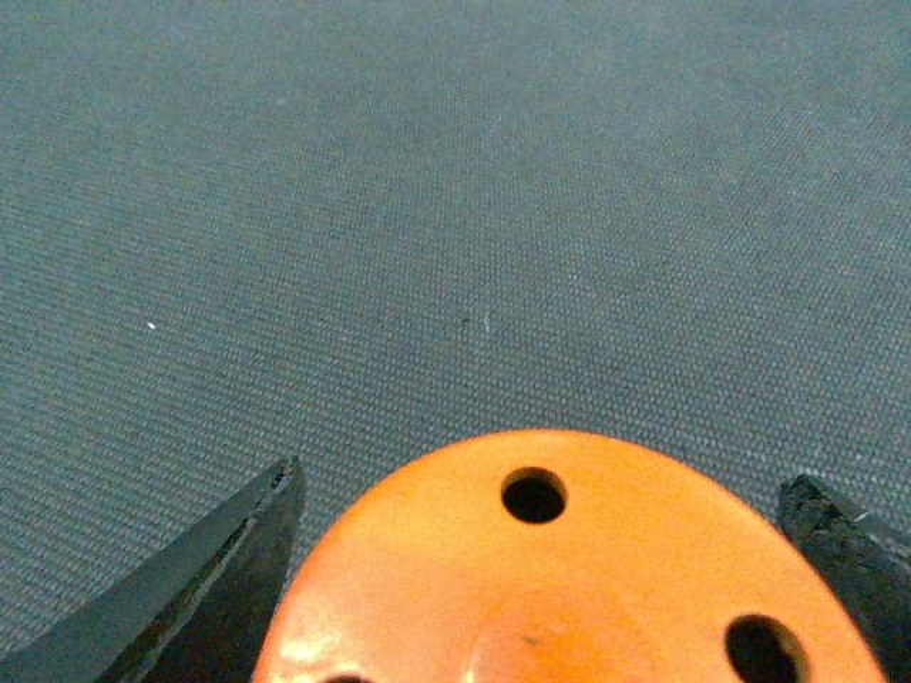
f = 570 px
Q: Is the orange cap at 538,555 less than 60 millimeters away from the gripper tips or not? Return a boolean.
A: True
